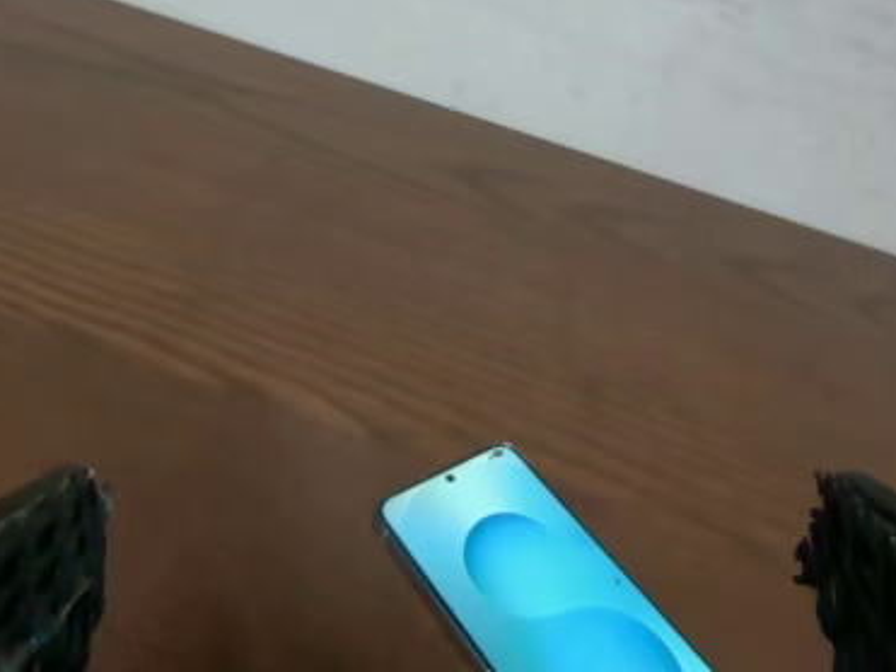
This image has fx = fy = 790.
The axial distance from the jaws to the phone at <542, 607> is 11 cm.
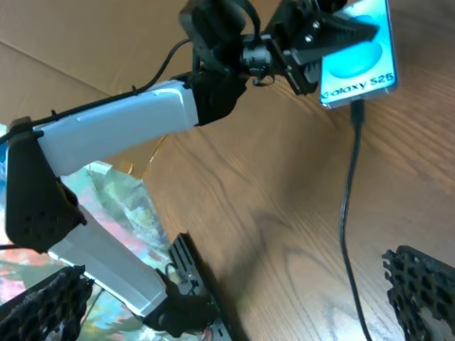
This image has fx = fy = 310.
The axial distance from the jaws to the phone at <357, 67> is 24 cm.
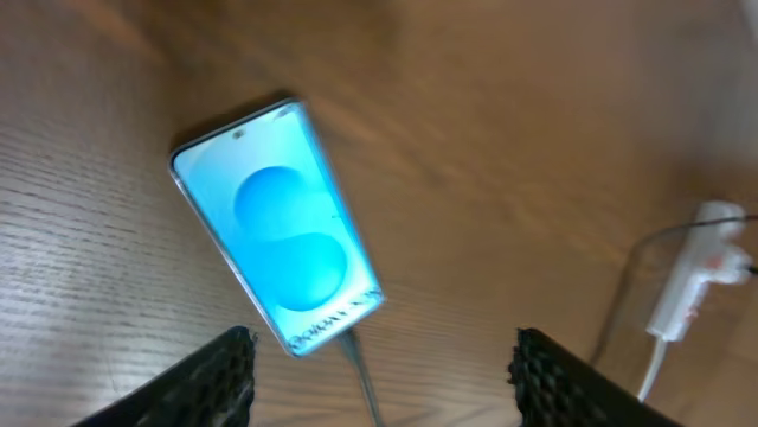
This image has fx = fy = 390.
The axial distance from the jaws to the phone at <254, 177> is 11 cm.
